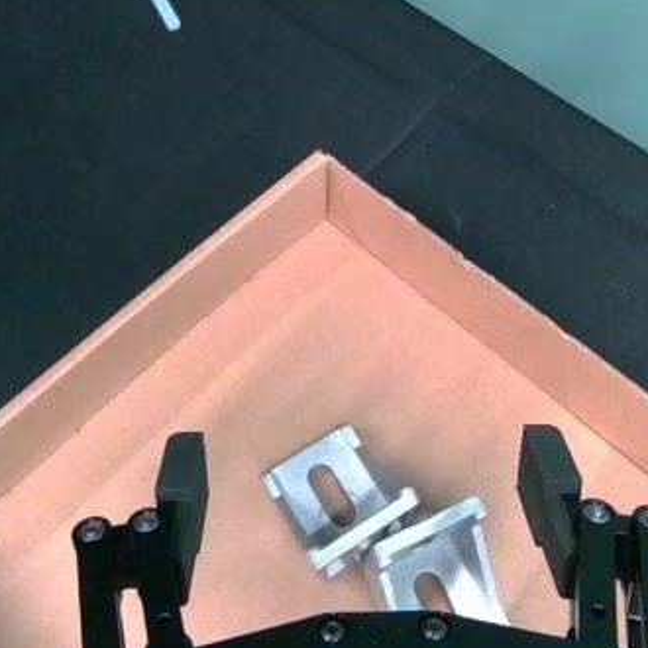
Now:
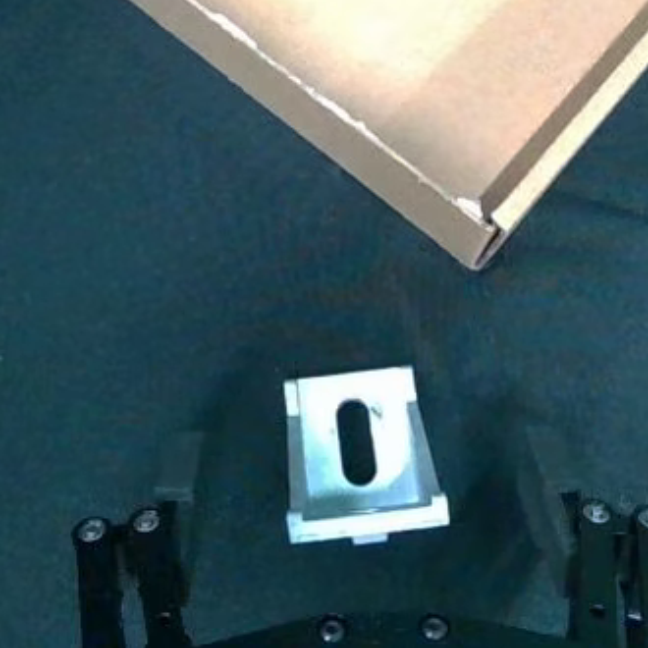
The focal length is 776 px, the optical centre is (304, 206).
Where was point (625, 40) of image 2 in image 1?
out of view
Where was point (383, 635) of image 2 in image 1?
on the gripper
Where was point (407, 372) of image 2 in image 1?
out of view
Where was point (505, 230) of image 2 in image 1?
out of view
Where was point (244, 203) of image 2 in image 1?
out of view
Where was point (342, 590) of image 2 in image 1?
out of view
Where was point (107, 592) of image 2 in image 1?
on the gripper
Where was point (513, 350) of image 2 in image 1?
out of view
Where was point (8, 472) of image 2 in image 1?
out of view
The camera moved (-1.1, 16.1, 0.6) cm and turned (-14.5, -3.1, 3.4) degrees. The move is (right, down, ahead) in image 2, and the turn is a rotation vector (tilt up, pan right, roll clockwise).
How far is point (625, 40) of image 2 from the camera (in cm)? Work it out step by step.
Match in image 1: out of view, so can't triangulate
Depth by eye: about 23.9 cm
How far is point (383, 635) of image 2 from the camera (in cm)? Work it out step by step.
Match in image 1: it moves with the camera, so can't triangulate
Depth by eye: about 10.1 cm
